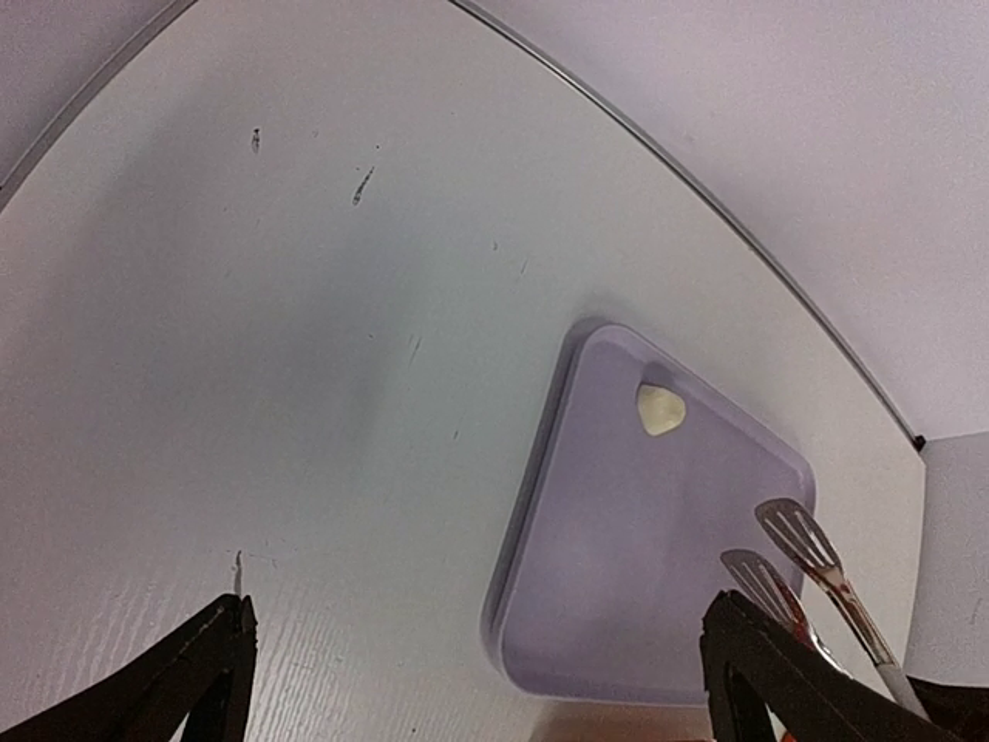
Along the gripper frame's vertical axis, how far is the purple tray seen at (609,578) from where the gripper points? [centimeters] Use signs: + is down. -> 14.9
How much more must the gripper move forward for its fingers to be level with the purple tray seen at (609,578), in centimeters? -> 14.2
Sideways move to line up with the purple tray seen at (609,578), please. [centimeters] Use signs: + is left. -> -7.6
